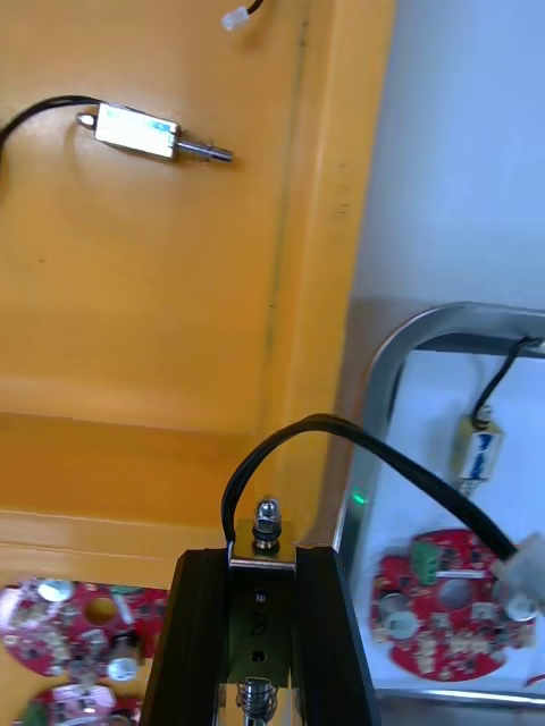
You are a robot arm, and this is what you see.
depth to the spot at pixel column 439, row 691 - 26.6 cm
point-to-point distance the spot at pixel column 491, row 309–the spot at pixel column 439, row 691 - 24.0 cm
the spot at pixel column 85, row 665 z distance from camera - 25.0 cm
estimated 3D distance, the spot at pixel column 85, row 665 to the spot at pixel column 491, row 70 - 35.7 cm
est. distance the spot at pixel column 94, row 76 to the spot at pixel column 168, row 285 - 8.8 cm
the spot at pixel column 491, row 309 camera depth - 17.6 cm
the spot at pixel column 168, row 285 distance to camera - 20.2 cm
